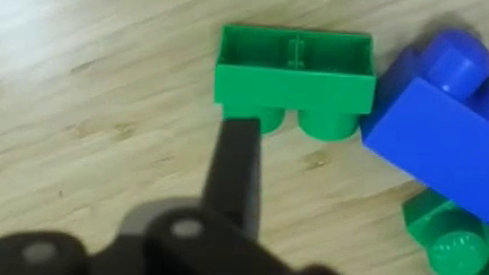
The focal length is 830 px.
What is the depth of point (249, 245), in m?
0.112
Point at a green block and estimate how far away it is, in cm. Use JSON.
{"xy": [289, 69], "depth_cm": 31.5}
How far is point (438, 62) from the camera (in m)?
0.325
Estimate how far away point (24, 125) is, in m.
0.358
